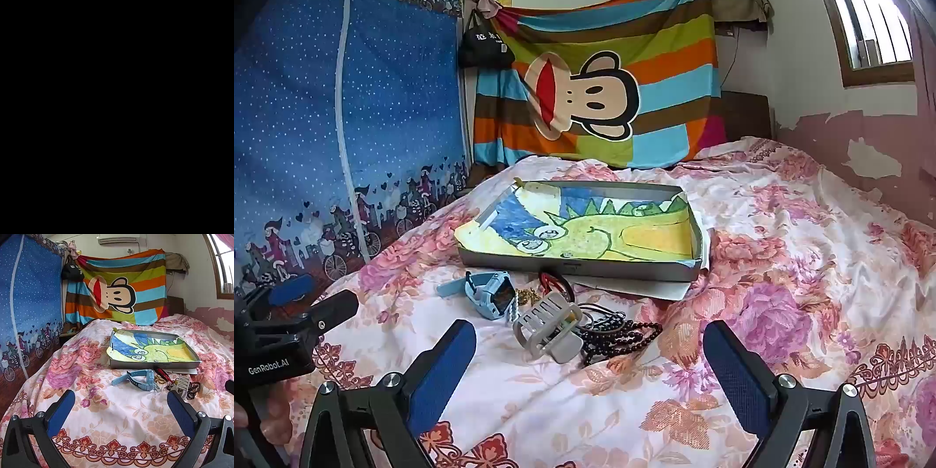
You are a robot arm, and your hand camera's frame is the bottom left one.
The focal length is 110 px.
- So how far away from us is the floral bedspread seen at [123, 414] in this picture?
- Roughly 0.6 ft.
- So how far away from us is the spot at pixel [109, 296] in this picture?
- Roughly 4.8 ft.
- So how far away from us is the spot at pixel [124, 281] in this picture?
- Roughly 4.9 ft.
